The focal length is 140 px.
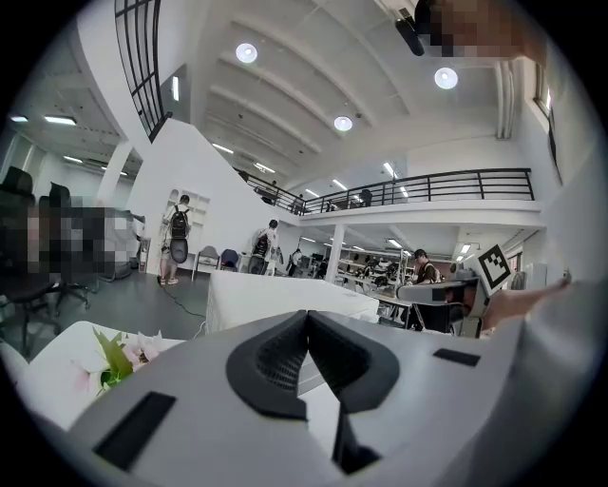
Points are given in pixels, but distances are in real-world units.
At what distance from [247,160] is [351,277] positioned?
775.2 cm

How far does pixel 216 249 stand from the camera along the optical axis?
3232 millimetres

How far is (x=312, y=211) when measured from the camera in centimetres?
632.6

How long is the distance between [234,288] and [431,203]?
3819 millimetres

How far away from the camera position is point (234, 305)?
0.615ft

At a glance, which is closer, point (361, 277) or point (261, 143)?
point (361, 277)

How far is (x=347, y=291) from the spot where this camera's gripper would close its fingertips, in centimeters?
39.3

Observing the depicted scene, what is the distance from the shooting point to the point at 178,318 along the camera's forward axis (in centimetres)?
130.6

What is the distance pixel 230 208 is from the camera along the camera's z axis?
11.178ft

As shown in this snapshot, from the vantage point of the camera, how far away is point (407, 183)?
11.657 feet

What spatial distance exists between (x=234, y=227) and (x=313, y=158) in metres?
5.330

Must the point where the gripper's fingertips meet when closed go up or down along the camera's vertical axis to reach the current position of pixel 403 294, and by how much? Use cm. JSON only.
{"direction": "down", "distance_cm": 3.3}

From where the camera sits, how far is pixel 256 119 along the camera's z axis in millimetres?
4597

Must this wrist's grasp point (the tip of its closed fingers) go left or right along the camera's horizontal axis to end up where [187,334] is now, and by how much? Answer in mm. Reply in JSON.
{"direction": "left", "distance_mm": 1250}

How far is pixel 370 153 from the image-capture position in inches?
170.82

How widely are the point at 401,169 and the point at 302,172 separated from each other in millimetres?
4696

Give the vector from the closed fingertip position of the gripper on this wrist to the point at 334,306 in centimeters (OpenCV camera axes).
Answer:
(5.7, 8.2, 17.3)

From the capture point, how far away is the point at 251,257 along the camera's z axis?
344.2 cm

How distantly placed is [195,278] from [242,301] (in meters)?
3.477

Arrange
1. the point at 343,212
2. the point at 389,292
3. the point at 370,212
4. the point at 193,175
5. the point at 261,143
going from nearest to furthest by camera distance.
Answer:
1. the point at 389,292
2. the point at 193,175
3. the point at 370,212
4. the point at 343,212
5. the point at 261,143

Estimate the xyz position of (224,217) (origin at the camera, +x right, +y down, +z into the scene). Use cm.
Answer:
(-199.3, -63.5, 331.9)

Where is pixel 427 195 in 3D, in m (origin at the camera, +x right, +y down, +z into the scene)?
(3.011, -1.143, 2.749)

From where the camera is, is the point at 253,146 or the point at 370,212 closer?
the point at 370,212

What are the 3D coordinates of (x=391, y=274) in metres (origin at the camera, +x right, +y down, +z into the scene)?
(2.138, 0.777, 3.127)

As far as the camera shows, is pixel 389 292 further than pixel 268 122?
No

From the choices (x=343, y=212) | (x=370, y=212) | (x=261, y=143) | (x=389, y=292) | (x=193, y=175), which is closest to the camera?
(x=389, y=292)

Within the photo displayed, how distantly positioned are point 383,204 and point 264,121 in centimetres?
551.1
